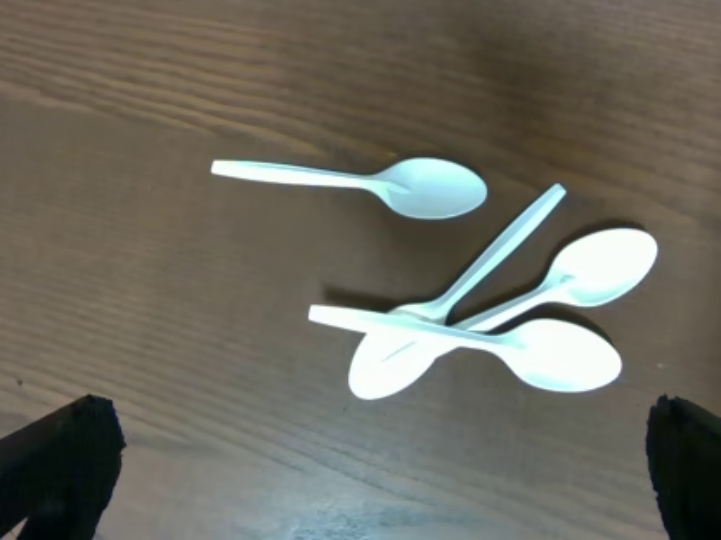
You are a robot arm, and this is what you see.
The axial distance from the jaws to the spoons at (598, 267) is 0.203 m.
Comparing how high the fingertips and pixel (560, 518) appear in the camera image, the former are higher.
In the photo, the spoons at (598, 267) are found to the right of the gripper.
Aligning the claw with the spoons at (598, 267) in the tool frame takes 0.125 m right and 0.086 m down.
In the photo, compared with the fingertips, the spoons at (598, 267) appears higher.
